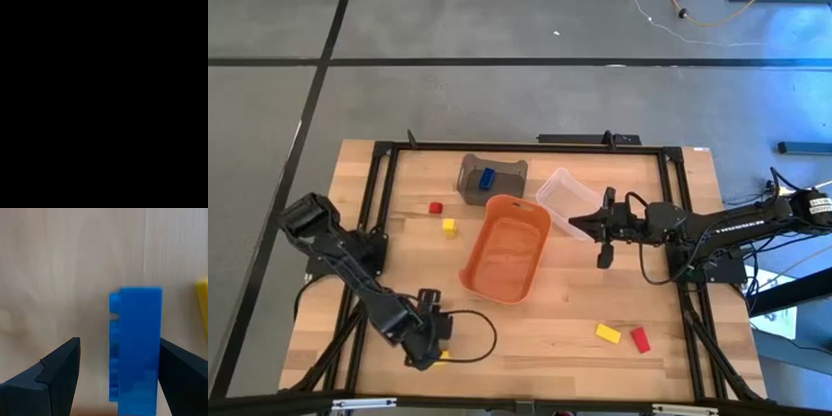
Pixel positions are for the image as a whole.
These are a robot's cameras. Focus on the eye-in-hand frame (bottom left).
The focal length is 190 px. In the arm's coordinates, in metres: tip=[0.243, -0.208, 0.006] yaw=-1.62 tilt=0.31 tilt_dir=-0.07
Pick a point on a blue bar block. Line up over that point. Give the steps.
Blue bar block: pixel (136, 353)
Where the gripper would land: (113, 345)
Offset right in the picture ≈ 0.009 m
Offset up in the picture ≈ 0.000 m
Picture right, in the arm's axes = (cos(yaw), sin(yaw)) = (cos(-1.62), sin(-1.62)) = (-0.049, -0.999)
Picture up, in the arm's axes = (-sin(yaw), cos(yaw)) = (0.999, -0.049)
Move = offset right × picture right + offset up × picture up = 0.009 × (-0.049, -0.999) + 0.000 × (0.999, -0.049) = (0.000, -0.009) m
Goal = tip + move = (0.243, -0.208) + (0.000, -0.009) = (0.243, -0.217) m
Distance to move = √(0.000² + (-0.009)²) = 0.009 m
Lined up already (within 0.02 m)? 0.009 < 0.02, so yes
